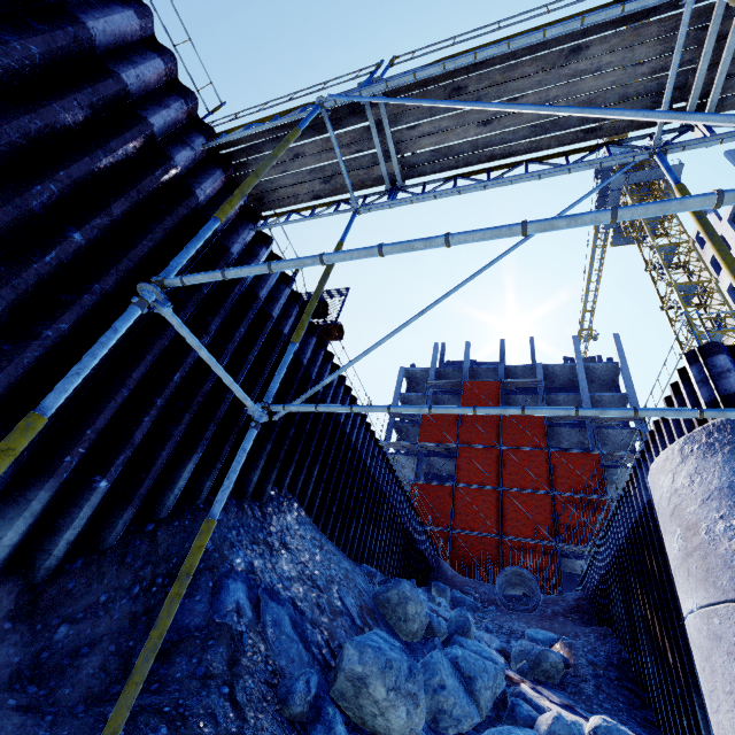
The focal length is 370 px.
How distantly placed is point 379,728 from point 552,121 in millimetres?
7695

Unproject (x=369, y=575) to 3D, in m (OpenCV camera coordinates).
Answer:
(0.05, 5.79, 10.21)

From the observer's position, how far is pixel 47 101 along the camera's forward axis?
389cm

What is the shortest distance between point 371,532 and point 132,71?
12.5 metres

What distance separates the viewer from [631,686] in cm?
1080

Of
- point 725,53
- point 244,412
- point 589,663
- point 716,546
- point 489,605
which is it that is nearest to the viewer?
point 716,546

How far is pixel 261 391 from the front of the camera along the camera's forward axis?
7.25 metres

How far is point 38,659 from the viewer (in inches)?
125

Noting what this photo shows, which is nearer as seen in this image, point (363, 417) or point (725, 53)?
point (725, 53)

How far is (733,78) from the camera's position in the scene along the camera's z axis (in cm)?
432

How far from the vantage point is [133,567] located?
4273mm

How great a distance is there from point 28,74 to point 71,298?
230cm

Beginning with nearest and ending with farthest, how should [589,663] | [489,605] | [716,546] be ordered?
[716,546] → [589,663] → [489,605]

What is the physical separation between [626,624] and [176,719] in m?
14.7

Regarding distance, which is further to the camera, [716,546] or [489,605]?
[489,605]

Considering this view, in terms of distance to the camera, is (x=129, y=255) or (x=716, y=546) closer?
(x=716, y=546)

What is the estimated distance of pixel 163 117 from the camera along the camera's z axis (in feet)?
17.0

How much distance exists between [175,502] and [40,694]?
7.97 feet

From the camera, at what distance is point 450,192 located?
17.6ft

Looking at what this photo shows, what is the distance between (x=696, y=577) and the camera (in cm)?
340

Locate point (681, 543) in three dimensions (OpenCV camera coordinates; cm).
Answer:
(313, 176, 367)

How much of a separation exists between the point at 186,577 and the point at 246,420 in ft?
14.1

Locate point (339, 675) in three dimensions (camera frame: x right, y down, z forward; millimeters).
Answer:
(-310, 3402, 4055)
